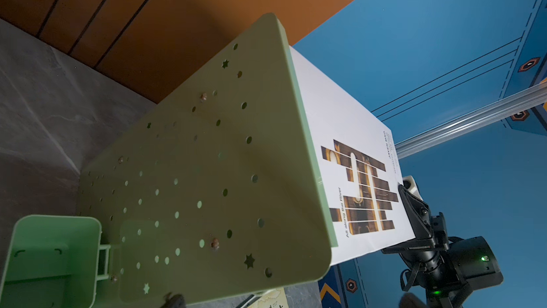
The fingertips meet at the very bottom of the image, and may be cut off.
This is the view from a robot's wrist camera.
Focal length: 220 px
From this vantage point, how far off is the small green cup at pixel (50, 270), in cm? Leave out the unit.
26.5
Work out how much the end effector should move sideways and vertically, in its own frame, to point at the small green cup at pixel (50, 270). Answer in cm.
left 29.4; down 12.2
